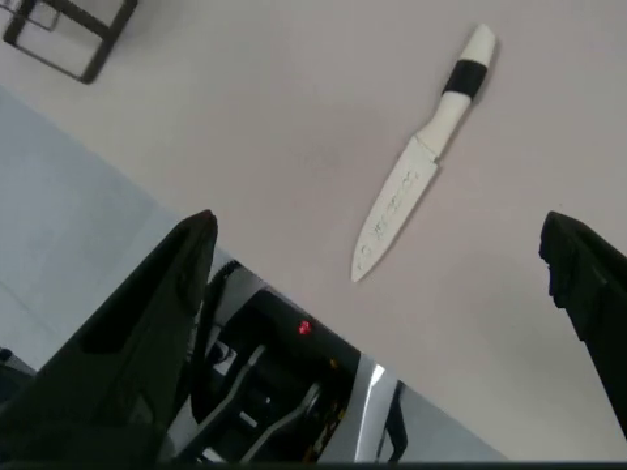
Report the depth value at the knife seen at column 422, row 154. (Unit: centimeters) Answer: roughly 29.6 cm
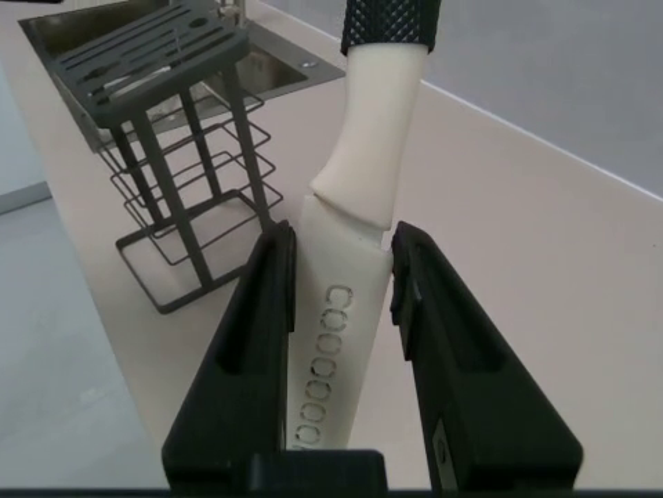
Report the depth value at the knife seen at column 355, row 208. (Unit: centimeters) Answer: roughly 10.5 cm
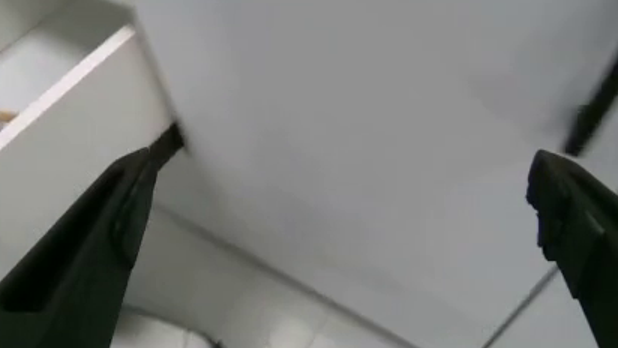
Report the depth value at the cabinet door seen at column 404, row 102. (Unit: centimeters) Answer: roughly 31.5 cm
